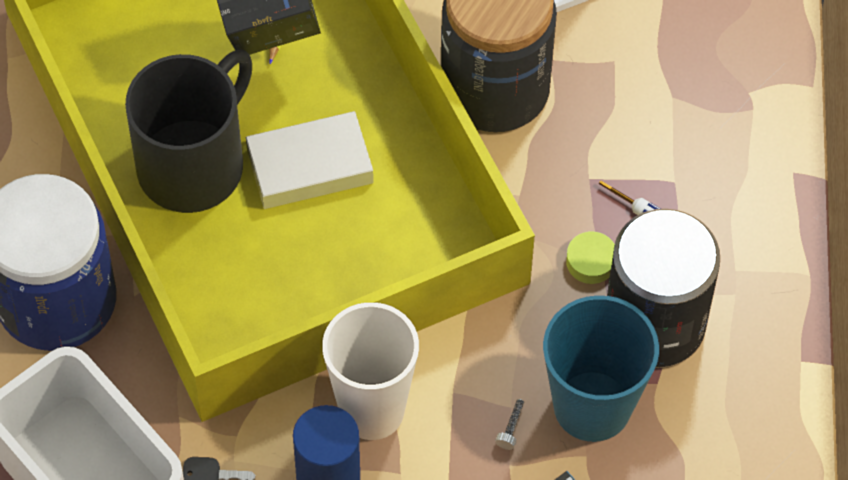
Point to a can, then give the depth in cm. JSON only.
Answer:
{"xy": [668, 277], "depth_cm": 192.9}

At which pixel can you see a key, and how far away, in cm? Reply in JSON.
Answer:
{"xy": [211, 470], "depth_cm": 197.4}

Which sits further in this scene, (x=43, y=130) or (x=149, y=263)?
(x=43, y=130)

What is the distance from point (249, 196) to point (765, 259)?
382mm

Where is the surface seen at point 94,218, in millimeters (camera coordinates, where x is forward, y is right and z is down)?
(1941, -227, -15)

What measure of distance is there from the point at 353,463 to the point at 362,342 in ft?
0.293

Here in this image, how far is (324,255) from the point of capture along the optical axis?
2.056 m

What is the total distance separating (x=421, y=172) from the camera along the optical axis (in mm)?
2090

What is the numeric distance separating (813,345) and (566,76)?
0.284 m

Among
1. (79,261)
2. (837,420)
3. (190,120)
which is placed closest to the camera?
(79,261)

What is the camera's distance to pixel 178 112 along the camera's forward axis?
209.2cm

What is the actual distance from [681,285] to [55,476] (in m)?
0.457

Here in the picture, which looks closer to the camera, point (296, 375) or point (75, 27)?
point (296, 375)

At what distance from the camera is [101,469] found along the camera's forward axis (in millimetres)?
1975

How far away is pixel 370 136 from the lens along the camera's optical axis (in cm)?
210.4

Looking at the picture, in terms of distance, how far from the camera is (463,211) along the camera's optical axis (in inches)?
81.67

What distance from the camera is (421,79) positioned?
2088mm

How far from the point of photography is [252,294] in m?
2.041

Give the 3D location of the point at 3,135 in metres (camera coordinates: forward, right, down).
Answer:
(2.106, -0.315, -0.078)
